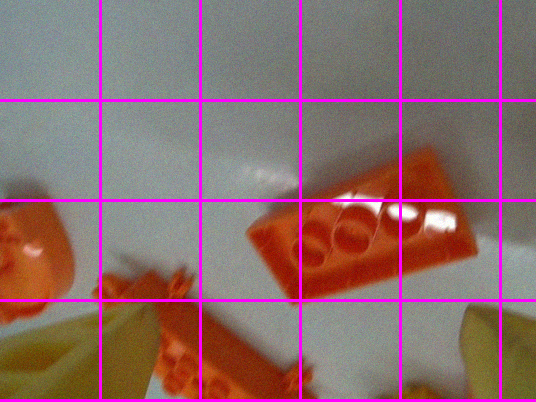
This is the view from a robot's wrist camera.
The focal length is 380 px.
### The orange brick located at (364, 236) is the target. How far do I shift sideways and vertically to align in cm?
1.7 cm to the right and 0.7 cm up

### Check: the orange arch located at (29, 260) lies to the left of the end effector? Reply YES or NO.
YES

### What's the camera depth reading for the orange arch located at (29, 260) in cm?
17.4 cm

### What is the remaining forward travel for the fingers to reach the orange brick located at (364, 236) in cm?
2.7 cm

